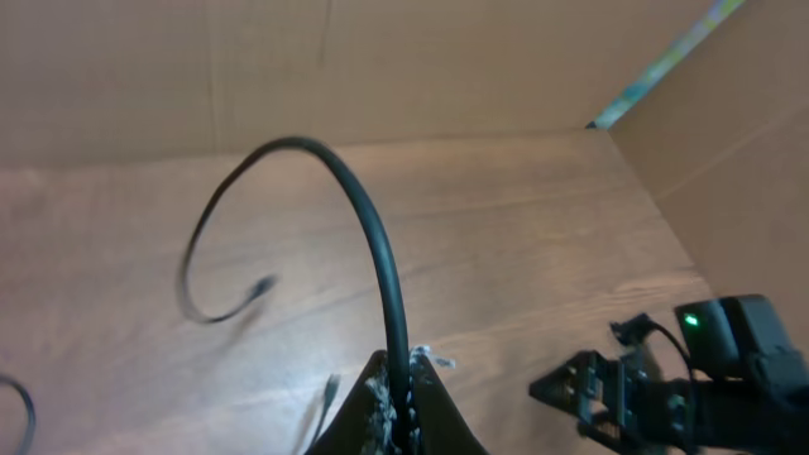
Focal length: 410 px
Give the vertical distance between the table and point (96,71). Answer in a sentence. Its height is 0.159 m.
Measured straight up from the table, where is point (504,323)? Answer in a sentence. Its height is 0.000 m.
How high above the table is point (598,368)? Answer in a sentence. It's 0.227 m up.
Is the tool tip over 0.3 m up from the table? yes
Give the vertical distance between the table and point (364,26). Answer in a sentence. Its height is 0.237 m.
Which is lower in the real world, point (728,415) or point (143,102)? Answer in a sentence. It's point (143,102).
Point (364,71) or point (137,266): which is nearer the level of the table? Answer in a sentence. It's point (137,266).
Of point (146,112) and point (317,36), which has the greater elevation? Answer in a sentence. Point (317,36) is higher.
